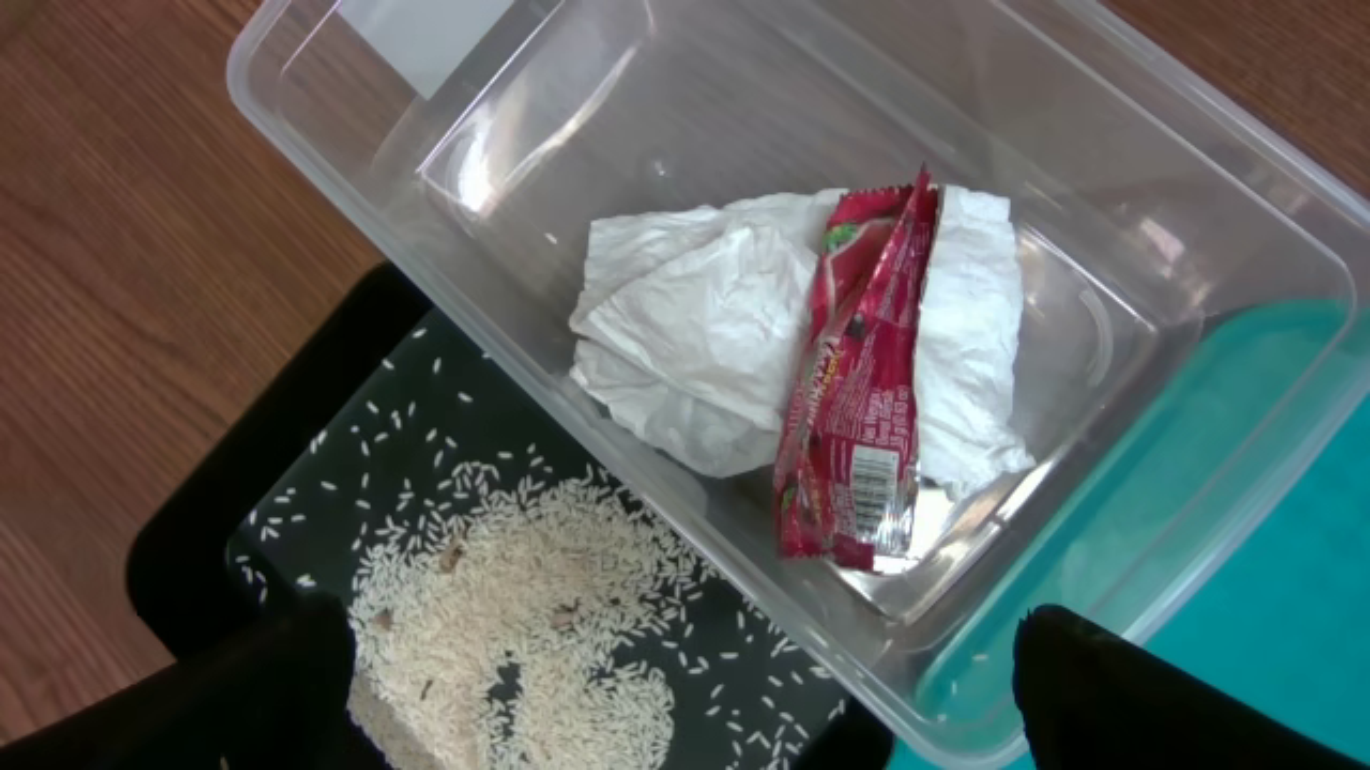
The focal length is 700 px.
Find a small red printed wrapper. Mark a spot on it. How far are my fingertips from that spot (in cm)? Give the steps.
Where the fingertips would meet: at (680, 633), depth ≈ 9.5 cm
Small red printed wrapper: at (844, 482), depth ≈ 23.8 cm
Ahead = object depth - fingertip depth = 23.8 - 9.5 = 14.3 cm
Right of the fingertips ≈ 5.5 cm
Down from the fingertips ≈ -0.1 cm
Distance = √(ahead² + right² + down²) = √(14.3² + 5.5² + (-0.1)²) = 15.3 cm
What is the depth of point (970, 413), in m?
0.251
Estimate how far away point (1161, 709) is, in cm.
6.8
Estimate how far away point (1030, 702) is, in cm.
9.2
